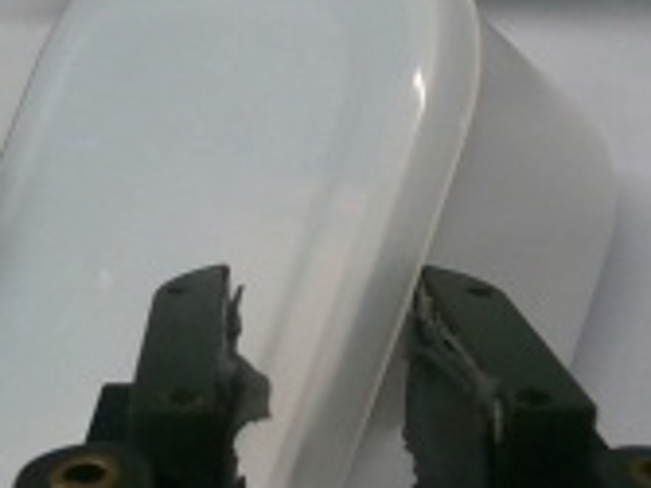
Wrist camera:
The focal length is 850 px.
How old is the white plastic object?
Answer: Can't tell from the photo
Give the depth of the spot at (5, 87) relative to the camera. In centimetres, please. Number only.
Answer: 38.0
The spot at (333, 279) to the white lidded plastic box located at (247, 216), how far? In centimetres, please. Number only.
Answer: 2.5
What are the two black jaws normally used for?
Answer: Gripping and holding objects
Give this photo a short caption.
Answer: Worn black gripper at the edge of a pale plastic container
